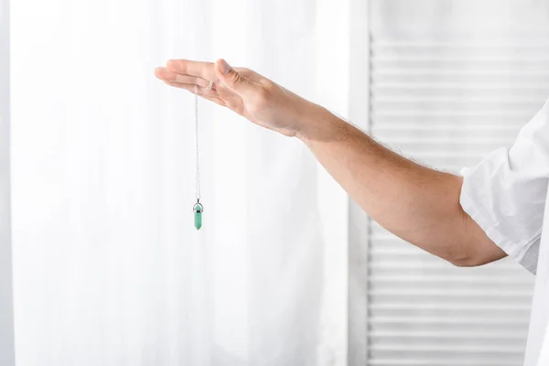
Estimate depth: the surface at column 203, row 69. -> 97.6 centimetres
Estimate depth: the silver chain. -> 113.1 centimetres
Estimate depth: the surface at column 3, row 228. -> 107.9 centimetres
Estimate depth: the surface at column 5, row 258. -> 108.6 centimetres
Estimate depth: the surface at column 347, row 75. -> 131.2 centimetres
